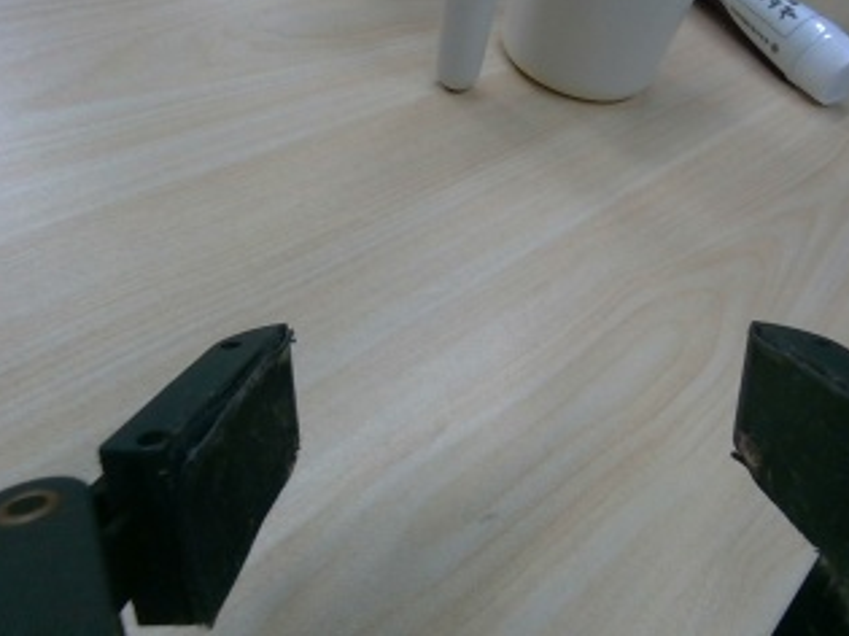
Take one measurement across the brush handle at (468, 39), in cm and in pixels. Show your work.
Physical size: about 1.6 cm
Edges: (440, 35), (485, 42)
Size in the image = sqrt((485 - 440)^2 + (42 - 35)^2) = 46 px
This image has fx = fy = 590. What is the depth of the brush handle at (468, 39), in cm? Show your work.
Distance from the camera = focal length * physical size / size in the image = 590 * 1.6 / 46 = 20.5 cm
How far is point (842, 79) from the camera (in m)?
0.273
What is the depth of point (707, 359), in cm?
17.4
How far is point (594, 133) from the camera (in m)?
0.234
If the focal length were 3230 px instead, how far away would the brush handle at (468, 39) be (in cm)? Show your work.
Distance from the camera = focal length * physical size / size in the image = 3230 * 1.6 / 46 = 112.3 cm
